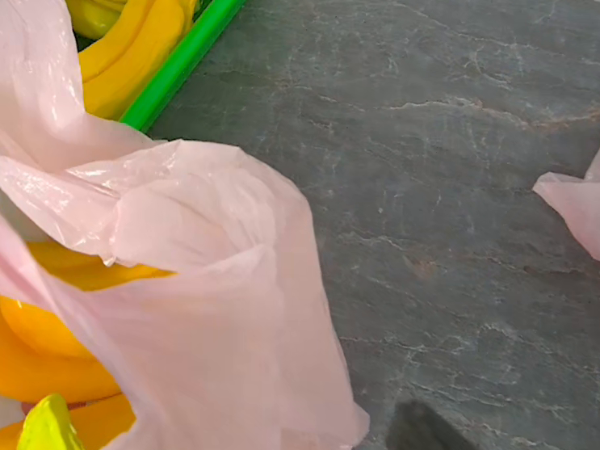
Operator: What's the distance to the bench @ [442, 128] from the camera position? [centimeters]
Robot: 50.1
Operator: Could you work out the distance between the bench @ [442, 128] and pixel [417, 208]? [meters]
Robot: 0.074
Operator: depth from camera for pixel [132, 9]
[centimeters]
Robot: 38.6
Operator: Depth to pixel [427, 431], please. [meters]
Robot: 0.095
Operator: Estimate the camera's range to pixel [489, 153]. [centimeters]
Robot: 49.7
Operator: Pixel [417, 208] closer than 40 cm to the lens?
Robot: no
